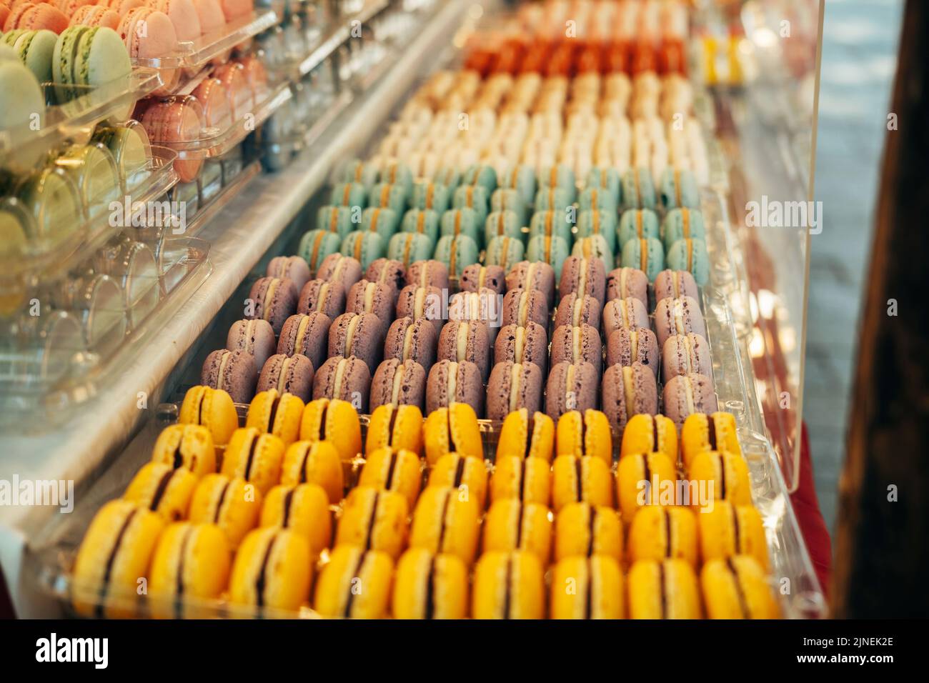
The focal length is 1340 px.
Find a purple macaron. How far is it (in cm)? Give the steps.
Pixel: (628, 388)
Endpoints: (612, 424), (644, 365)
Size in the image = √((644 - 612)² + (424 - 365)²) = 67 px
Real size ≈ 4.2 cm
Distance = focal length × real size / size in the image = 1340 × 4.2 / 67 = 84.0 cm
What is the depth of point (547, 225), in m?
1.078
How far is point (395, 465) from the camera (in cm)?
76.3
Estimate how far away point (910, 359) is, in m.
0.558
